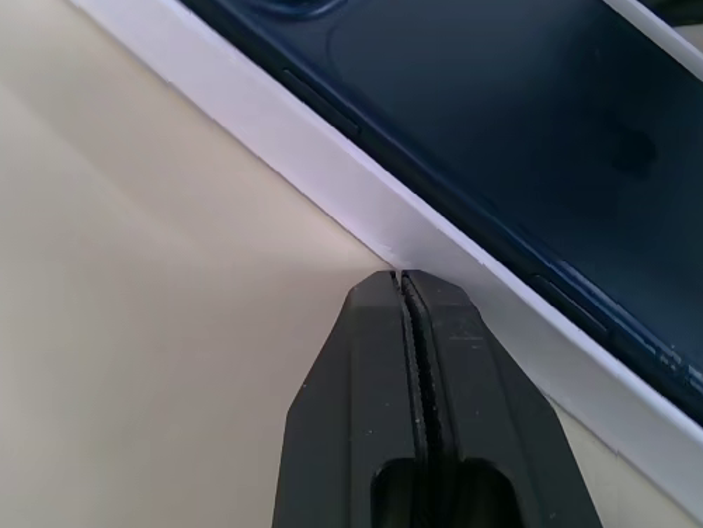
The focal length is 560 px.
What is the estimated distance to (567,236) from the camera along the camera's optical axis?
9.1cm

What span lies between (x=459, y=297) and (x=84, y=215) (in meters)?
0.07

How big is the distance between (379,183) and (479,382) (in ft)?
0.13

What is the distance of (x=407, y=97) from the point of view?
9.3 centimetres

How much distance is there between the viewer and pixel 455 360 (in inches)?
2.66

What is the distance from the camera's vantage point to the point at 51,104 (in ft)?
0.33

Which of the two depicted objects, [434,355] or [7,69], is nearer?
[434,355]

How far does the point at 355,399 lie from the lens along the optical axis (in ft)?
0.20

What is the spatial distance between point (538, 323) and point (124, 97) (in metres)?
0.09

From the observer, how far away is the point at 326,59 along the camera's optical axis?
9.1cm

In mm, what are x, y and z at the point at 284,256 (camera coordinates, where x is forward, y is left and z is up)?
(101, 12, 1)

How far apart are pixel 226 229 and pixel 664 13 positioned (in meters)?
0.12

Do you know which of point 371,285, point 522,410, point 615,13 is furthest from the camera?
point 615,13

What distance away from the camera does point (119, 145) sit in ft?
0.33

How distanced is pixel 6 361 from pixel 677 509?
0.12 meters

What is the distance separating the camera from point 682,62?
0.13 meters

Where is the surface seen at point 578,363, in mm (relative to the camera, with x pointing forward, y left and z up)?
(90, -37, -16)

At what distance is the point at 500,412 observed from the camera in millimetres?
62

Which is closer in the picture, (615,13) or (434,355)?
(434,355)

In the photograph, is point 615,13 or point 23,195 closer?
point 23,195

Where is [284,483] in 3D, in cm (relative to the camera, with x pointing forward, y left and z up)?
(5.6, 0.7, -2.2)

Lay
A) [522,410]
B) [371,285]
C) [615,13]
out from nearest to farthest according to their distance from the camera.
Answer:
[522,410] → [371,285] → [615,13]
